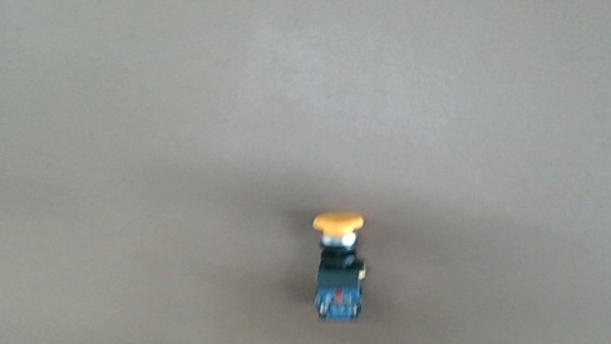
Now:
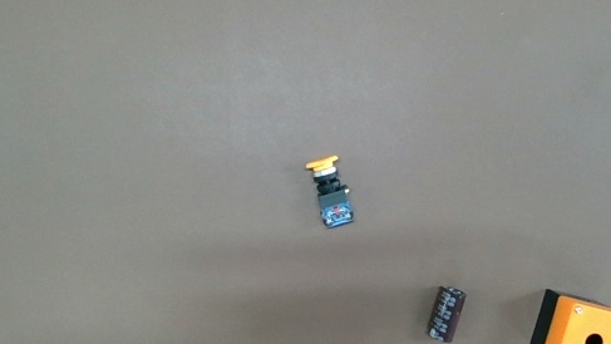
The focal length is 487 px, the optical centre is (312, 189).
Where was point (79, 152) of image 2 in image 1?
[18, 109]
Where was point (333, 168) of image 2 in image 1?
[351, 236]
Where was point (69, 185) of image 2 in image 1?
out of view
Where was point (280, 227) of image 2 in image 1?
[257, 289]
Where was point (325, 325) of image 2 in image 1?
out of view
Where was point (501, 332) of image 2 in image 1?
out of view
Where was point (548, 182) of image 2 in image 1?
out of view
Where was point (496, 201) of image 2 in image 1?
out of view
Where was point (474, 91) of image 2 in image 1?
[595, 180]
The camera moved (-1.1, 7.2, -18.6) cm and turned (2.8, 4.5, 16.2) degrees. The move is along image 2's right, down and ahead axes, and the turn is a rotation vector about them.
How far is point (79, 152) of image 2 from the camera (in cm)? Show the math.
In image 1: (18, 109)
Lens distortion: small
Corrected for the turn = (18, 109) rotated by (-2.8, -4.5, -16.2) degrees = (-44, 224)
Parallax in x = -44 - 79 = -123 px
Pixels from centre = -44 - 312 = -356 px
Depth = (focal length × move right - pixels from centre × move ahead) / parallax = (487 × (-1.1) - (-356) × (-18.6)) / (-123) = (-535.7 - 6621.6) / (-123) = -7157.3 / (-123) = 58.2 cm
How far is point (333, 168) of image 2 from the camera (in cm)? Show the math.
In image 1: (351, 236)
Lens distortion: small
Corrected for the turn = (351, 236) rotated by (-2.8, -4.5, -16.2) degrees = (328, 252)
Parallax in y = 252 - 168 = 84 px
Pixels from centre = 252 - 189 = 63 px
Depth = (focal length × move down - pixels from centre × move ahead) / parallax = (487 × 7.2 - 63 × (-18.6)) / 84 = (3506.4 - (-1171.8)) / 84 = 4678.2 / 84 = 55.7 cm
